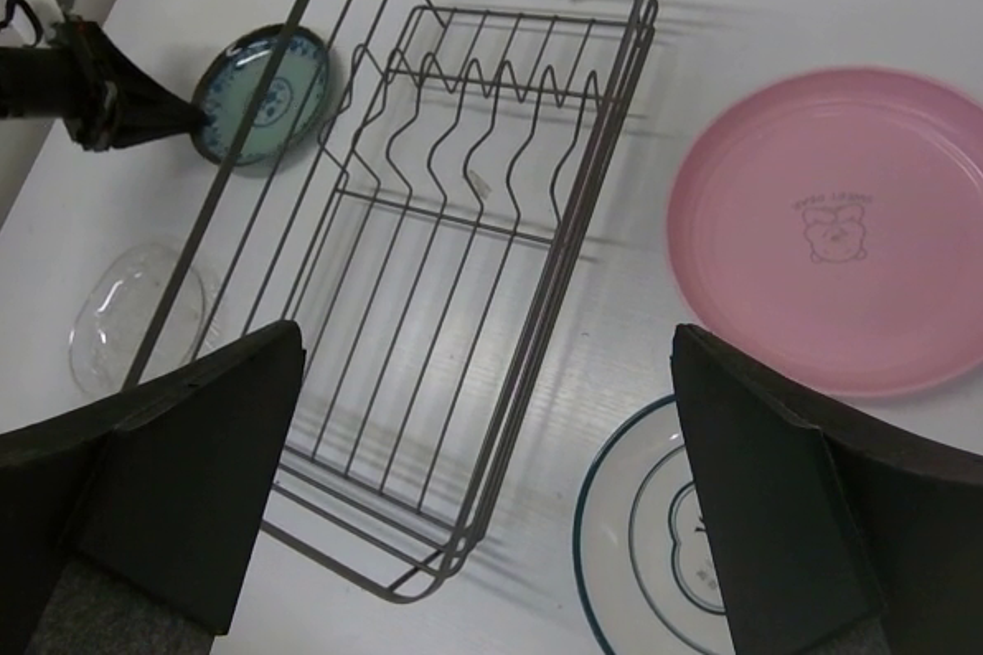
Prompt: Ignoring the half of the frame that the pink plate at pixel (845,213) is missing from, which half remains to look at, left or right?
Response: right

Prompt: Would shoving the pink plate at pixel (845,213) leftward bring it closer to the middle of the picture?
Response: yes

